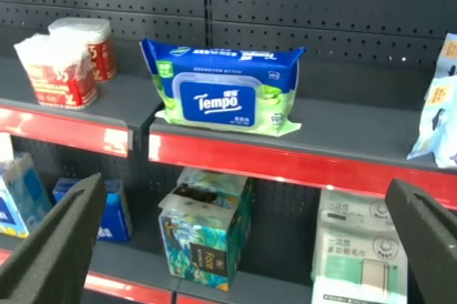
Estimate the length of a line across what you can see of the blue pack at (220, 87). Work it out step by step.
Physical span ≈ 9.6 cm
Edges: (218, 129), (222, 49)
Span in the image = √((222 − 218)² + (129 − 49)²) = 80 px
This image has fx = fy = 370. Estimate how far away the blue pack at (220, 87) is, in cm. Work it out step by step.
Distance = focal length × physical span ÷ span in the image = 370 × 9.6 ÷ 80 = 44.4 cm
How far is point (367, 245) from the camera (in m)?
0.73
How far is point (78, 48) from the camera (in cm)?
48.3
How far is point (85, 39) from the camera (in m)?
0.53
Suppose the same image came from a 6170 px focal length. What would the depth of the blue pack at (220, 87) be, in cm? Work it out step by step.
Distance = focal length × physical span ÷ span in the image = 6170 × 9.6 ÷ 80 = 740.4 cm
